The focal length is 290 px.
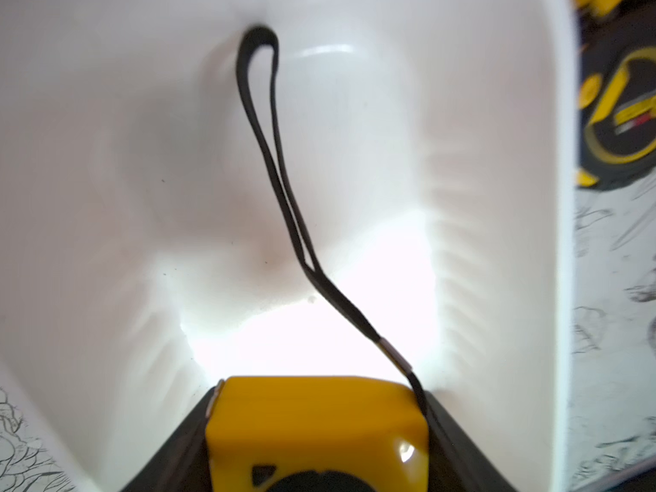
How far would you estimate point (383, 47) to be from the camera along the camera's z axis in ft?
0.40

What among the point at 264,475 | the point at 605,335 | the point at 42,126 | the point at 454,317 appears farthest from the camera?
the point at 605,335

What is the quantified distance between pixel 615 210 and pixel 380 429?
0.624 feet

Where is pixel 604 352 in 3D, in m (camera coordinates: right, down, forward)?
(0.189, 0.068, 0.202)

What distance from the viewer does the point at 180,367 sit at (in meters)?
0.15

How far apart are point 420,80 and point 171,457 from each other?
0.491ft

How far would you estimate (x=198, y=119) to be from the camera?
0.391 feet

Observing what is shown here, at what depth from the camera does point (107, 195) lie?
122 millimetres

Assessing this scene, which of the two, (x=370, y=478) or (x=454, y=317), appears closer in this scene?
(x=370, y=478)

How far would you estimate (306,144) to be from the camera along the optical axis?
0.13 meters

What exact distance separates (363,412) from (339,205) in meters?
0.09

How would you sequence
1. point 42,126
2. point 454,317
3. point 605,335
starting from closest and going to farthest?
point 42,126 → point 454,317 → point 605,335

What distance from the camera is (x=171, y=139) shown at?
0.12 meters

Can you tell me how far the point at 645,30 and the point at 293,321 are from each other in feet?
0.59

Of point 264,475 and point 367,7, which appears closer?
point 264,475

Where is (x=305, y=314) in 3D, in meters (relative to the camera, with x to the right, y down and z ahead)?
(-0.012, 0.034, 0.153)

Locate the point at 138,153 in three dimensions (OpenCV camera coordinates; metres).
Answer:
(-0.080, -0.036, 0.119)

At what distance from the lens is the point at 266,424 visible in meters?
0.07

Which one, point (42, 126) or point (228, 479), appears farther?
point (42, 126)

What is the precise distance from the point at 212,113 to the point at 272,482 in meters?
0.12

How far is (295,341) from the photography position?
0.514ft

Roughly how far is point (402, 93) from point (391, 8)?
0.03 m

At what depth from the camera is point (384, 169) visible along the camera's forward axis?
0.14 m
